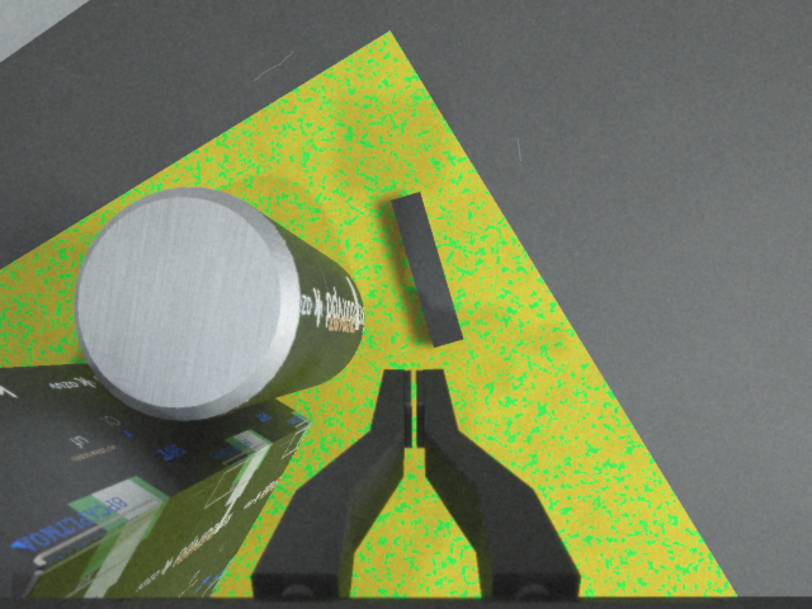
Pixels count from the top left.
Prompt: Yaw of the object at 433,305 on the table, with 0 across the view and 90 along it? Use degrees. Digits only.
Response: 74

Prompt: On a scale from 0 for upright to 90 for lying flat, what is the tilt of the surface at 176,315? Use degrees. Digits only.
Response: 90

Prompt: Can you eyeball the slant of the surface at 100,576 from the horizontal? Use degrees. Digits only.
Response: 90

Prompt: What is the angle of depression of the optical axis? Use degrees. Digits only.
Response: 84

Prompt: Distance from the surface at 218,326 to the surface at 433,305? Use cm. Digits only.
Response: 12.3

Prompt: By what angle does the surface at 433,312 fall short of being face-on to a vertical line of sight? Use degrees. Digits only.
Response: 0

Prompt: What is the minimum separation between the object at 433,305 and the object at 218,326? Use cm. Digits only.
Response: 2.6

